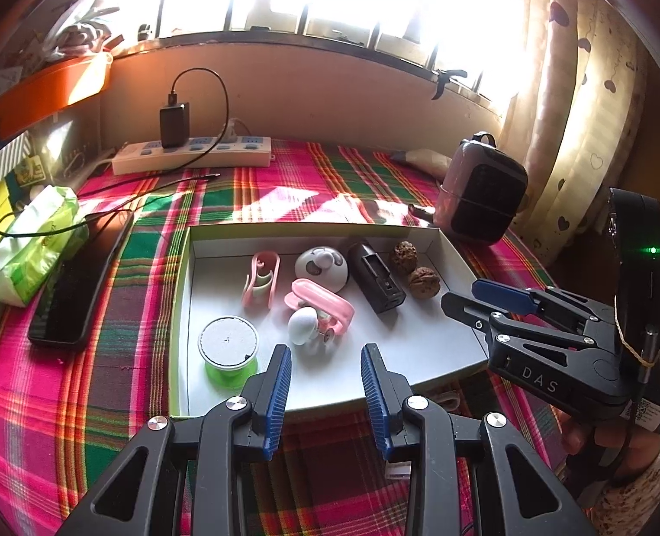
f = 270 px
At what distance from the camera does pixel (283, 442) appear (centimetres)? Number only. 12.7
At what distance from the camera does pixel (378, 244) appear (centimetres)? Number only. 25.5
At what distance from the camera does pixel (356, 174) appear (centimetres)? Number only. 41.0
At what distance from the camera does pixel (485, 101) appear (centimetres)? Number only. 48.3
At what distance from the camera does pixel (526, 124) appear (centimetres)? Number only. 38.6
